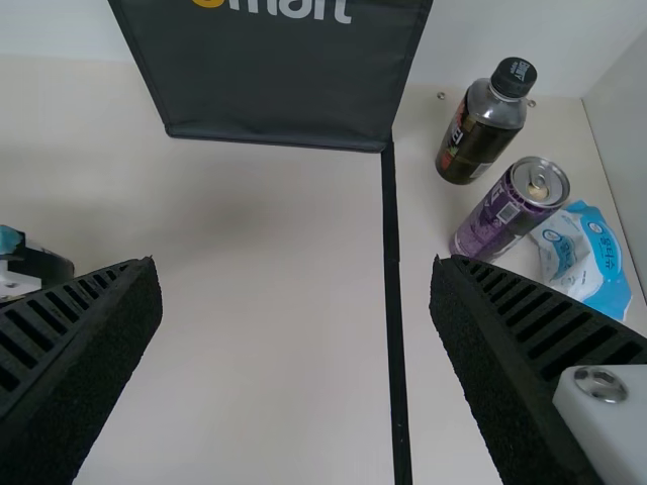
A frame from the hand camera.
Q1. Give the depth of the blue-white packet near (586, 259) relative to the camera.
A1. About 16.6 in.

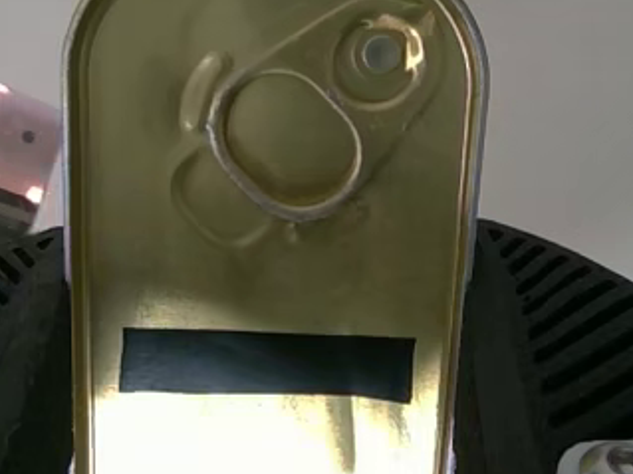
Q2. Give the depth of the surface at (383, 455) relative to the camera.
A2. About 4.3 in.

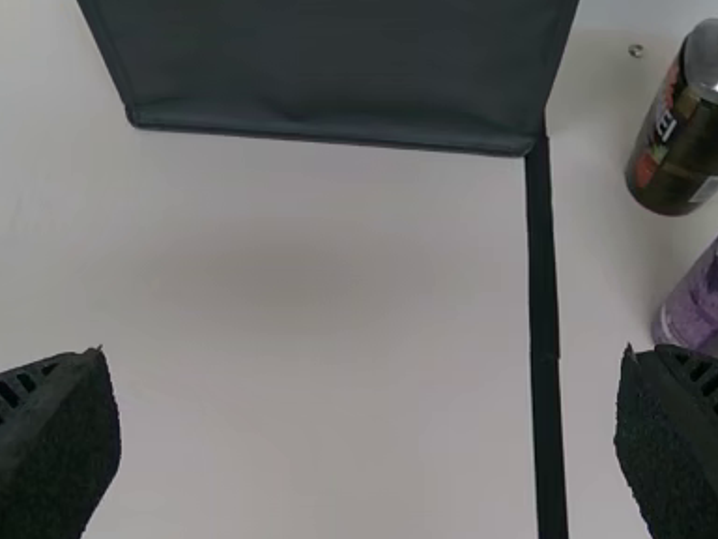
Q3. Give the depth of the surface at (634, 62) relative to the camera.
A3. About 23.1 in.

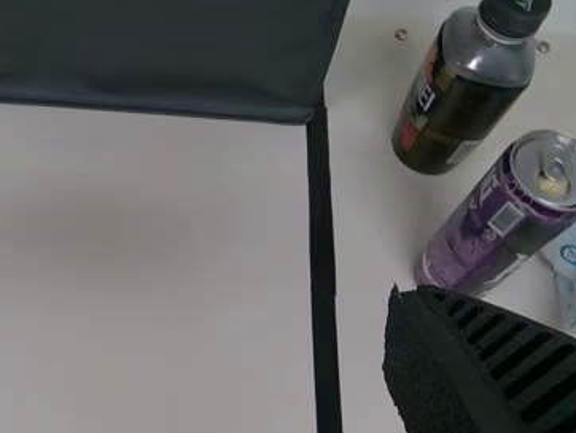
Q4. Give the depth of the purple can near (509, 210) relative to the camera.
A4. About 14.9 in.

